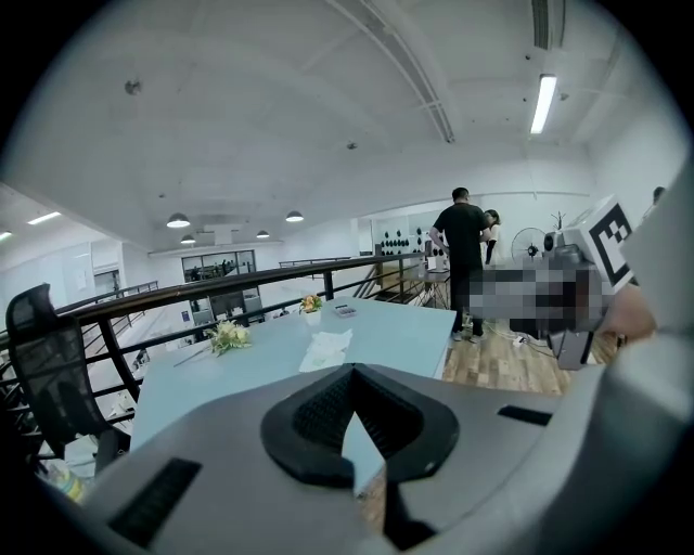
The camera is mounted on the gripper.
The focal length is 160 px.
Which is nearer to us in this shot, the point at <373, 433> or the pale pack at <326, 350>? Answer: point at <373, 433>
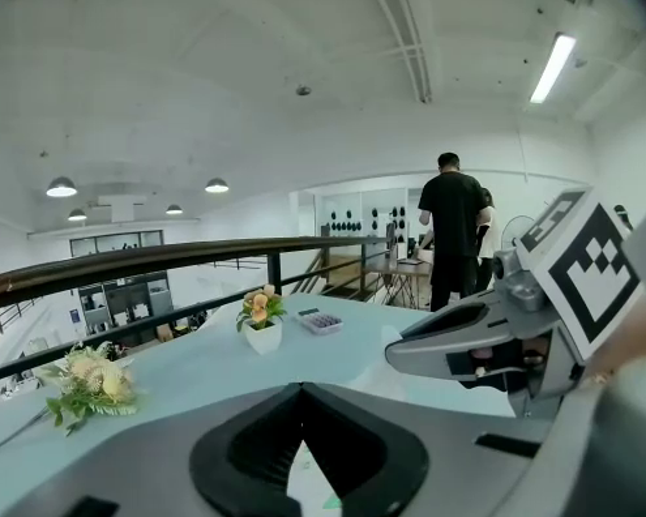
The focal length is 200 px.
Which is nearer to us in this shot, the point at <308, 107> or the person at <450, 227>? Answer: person at <450, 227>
